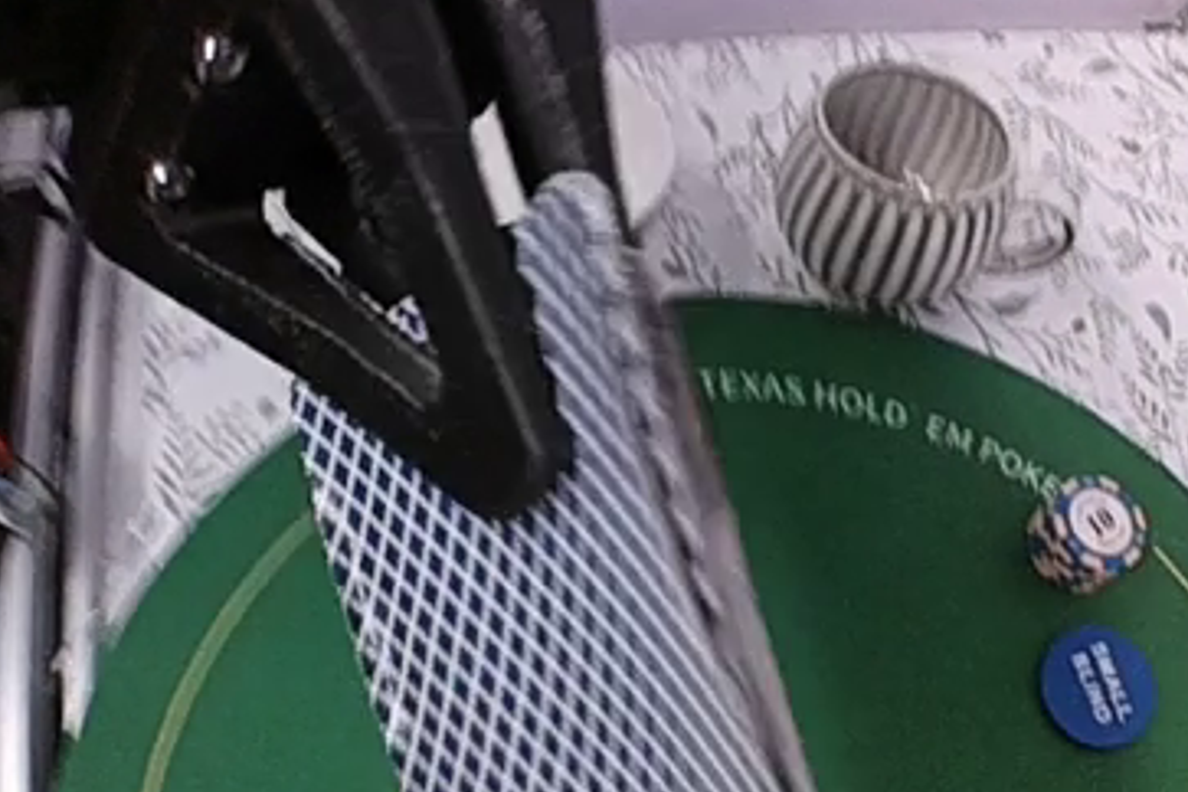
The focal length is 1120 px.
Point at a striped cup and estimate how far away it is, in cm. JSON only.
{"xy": [904, 211], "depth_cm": 42.5}
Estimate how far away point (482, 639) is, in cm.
13.0
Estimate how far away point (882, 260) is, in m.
0.44
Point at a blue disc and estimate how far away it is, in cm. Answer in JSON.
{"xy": [1101, 688], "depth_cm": 37.8}
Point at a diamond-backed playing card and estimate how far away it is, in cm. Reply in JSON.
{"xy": [577, 695], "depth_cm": 12.3}
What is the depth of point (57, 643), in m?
0.37
